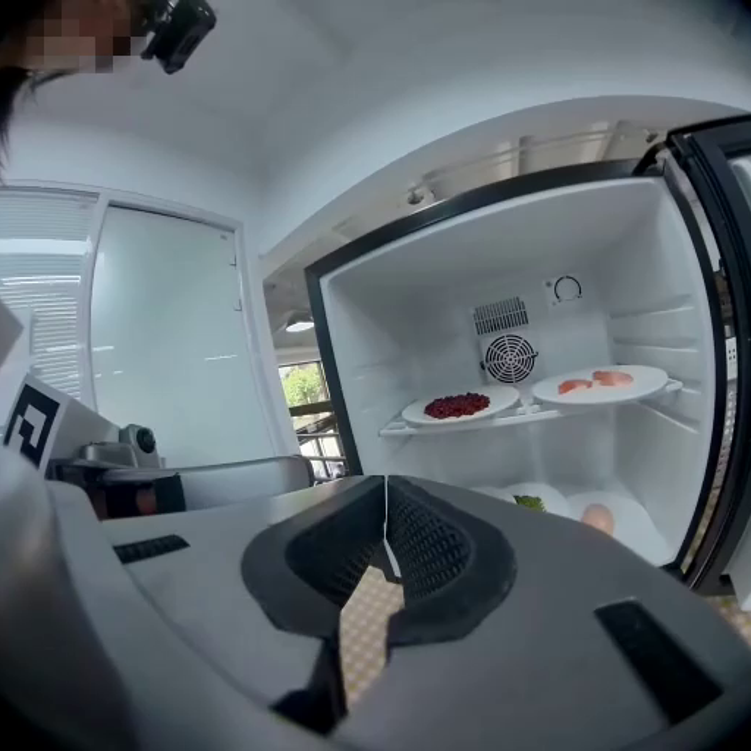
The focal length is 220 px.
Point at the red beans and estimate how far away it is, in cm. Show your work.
Location: (458, 407)
Endpoints: (424, 411), (488, 401)
Span in the image = sqrt((488 - 424)**2 + (411 - 401)**2) = 65 px
Actual span ~ 8.2 cm
Depth = focal length * actual span / span in the image = 220 * 8.2 / 65 = 27.8 cm
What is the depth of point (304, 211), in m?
1.239
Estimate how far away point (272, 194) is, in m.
1.435
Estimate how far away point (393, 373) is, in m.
0.335
